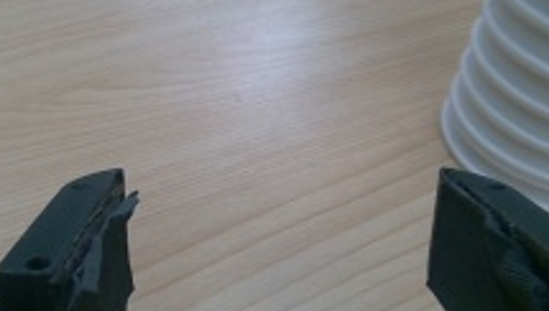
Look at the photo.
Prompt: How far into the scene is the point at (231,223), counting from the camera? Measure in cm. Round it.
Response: It's 21 cm away.

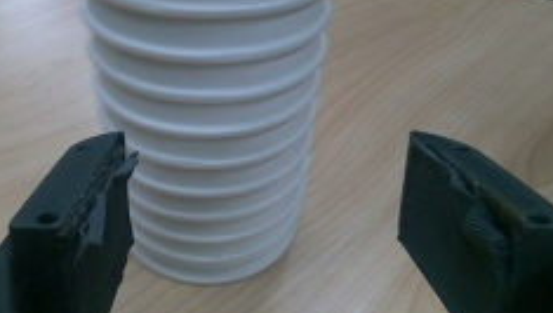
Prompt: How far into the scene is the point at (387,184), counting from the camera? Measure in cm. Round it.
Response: It's 28 cm away.

